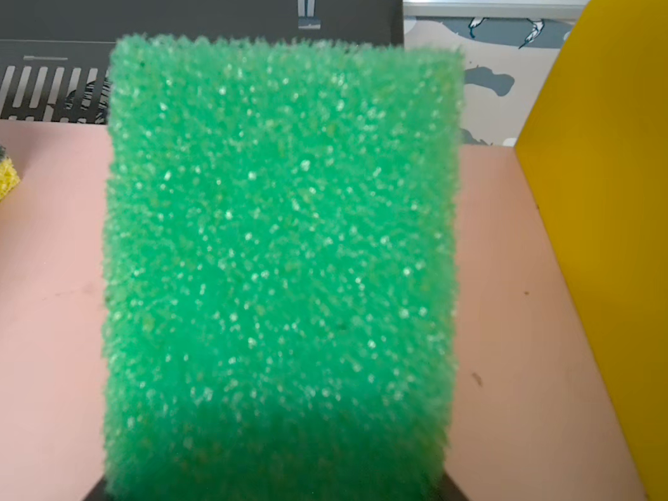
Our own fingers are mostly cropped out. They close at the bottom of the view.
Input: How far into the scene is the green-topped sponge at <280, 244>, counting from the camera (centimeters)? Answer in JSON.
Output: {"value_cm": 7.2}
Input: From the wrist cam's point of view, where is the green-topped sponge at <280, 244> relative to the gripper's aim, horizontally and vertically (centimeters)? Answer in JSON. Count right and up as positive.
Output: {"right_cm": 0.0, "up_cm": 5.4}
